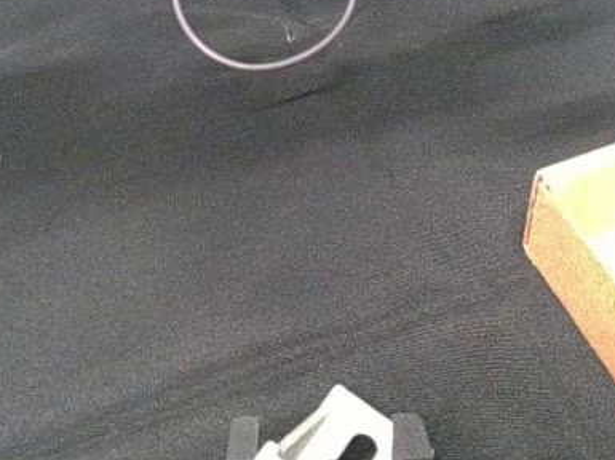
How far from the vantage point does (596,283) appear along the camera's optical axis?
0.194 m

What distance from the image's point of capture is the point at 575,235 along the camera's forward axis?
0.196 metres

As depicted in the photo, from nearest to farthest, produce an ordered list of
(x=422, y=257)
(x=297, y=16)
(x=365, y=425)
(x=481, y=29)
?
(x=365, y=425)
(x=422, y=257)
(x=481, y=29)
(x=297, y=16)

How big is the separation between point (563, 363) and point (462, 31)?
0.186 meters

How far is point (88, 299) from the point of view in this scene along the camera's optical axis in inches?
9.72

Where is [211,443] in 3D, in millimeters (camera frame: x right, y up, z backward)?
(-31, -70, -205)

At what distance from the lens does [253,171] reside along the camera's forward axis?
28.0 cm

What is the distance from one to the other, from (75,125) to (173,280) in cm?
11.9

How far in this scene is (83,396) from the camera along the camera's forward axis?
0.724 ft

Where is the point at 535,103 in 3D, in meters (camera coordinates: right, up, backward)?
(0.102, 0.057, -0.285)

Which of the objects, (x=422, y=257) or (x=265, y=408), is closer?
(x=265, y=408)

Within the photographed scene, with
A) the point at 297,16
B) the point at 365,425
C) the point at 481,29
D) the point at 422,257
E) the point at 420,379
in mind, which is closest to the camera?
the point at 365,425

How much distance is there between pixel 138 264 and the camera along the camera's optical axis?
0.255 metres

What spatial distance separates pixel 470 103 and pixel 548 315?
113mm

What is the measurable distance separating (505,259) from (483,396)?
55 millimetres

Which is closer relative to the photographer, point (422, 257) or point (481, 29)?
point (422, 257)

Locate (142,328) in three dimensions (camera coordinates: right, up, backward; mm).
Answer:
(-62, -37, -235)

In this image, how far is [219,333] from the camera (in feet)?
0.757

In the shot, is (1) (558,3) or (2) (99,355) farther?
(1) (558,3)

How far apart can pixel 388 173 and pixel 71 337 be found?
0.475 ft

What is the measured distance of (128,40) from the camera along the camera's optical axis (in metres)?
0.357

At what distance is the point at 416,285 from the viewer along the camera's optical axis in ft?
0.767

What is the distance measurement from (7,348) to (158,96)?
148mm
